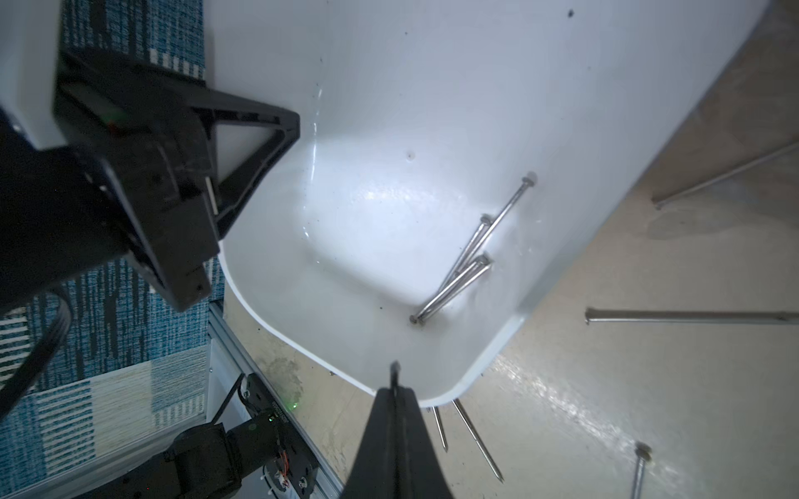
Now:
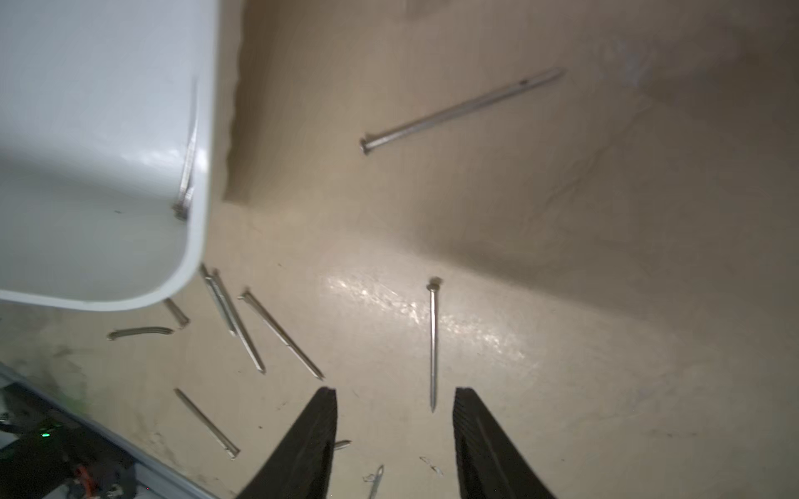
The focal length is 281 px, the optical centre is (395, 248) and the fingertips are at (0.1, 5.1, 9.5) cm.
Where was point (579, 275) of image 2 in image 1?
out of view
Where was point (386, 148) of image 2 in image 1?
[608, 324]
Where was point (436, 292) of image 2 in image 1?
[646, 461]
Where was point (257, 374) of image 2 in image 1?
[441, 449]
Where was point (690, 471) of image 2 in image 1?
out of view
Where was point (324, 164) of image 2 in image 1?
[543, 317]
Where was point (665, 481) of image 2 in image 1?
out of view
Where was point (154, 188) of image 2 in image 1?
[408, 298]
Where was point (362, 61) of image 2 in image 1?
[596, 256]
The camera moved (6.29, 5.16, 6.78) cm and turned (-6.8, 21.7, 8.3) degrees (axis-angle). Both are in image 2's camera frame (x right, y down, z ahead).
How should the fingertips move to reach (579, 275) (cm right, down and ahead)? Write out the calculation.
Match in image 1: out of view, so can't triangulate
Depth by eye: about 12.5 cm
Right of the camera = (x - centre x) * depth / focal length = (579 - 395) * 12.5 / 281 = 8.2 cm
Down from the camera = (y - centre y) * depth / focal length = (275 - 248) * 12.5 / 281 = 1.2 cm
From the fingertips = (right, down, depth) - fingertips = (8.2, 1.2, 12.5) - (0.1, 5.1, 9.5) = (8.1, -3.9, 3.0) cm
Would closing now pinch that exact spot? no
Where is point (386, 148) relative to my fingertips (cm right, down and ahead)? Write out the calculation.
Match in image 1: (608, 324)
Lens distortion: small, but non-square pixels can throw off triangulation
Depth by eye: about 13.7 cm
Right of the camera: about -0.4 cm
Down from the camera: about -4.5 cm
From the fingertips = (right, down, depth) - fingertips = (-0.4, -4.5, 13.7) - (0.1, 5.1, 9.5) = (-0.5, -9.6, 4.2) cm
Would closing now pinch that exact spot? no
